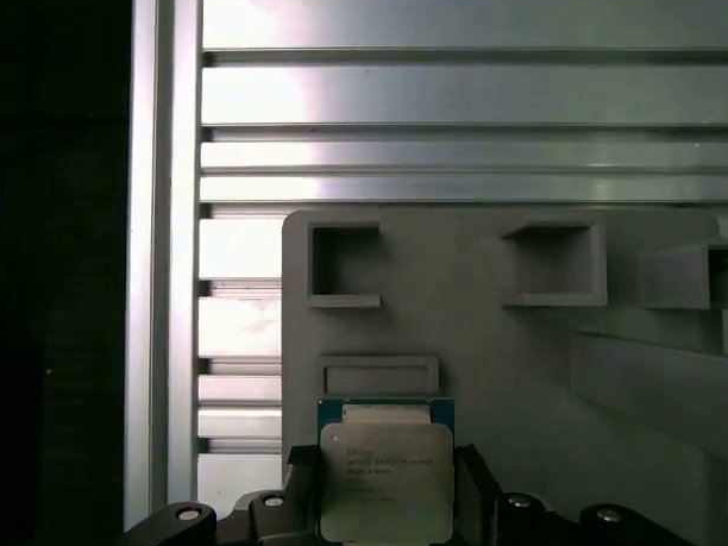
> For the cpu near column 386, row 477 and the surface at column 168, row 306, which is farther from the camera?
surface at column 168, row 306
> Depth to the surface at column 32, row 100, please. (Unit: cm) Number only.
108.7
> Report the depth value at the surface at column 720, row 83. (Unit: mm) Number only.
245
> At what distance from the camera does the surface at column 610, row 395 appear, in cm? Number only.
19.8
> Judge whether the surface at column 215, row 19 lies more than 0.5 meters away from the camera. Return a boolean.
false
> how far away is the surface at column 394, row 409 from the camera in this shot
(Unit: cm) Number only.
15.6
